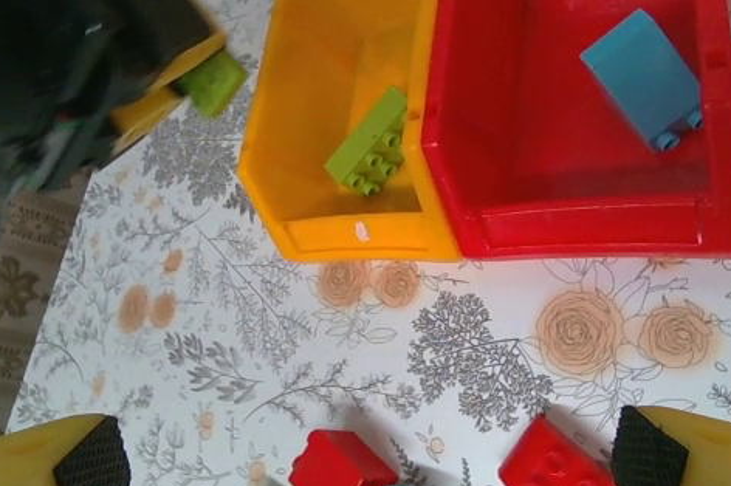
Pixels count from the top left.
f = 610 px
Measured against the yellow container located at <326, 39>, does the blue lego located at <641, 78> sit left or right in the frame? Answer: Right.
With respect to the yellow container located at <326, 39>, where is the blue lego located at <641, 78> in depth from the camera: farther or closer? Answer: Closer.
